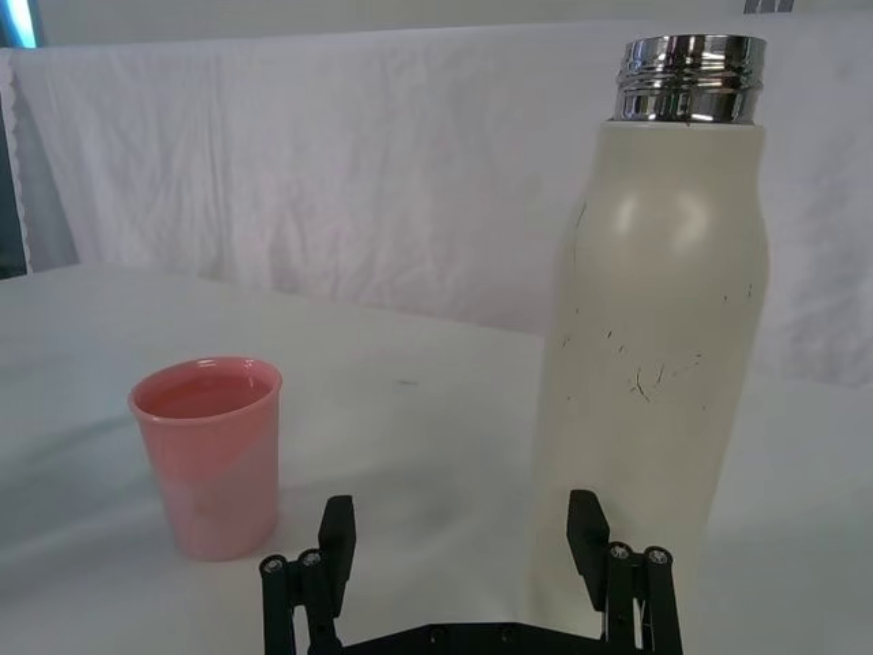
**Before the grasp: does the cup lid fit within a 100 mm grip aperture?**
Yes.

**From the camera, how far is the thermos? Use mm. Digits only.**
152

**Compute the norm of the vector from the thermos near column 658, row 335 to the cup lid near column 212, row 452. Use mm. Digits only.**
190

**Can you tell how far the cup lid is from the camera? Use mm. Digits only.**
236

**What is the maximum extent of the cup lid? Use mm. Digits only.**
99

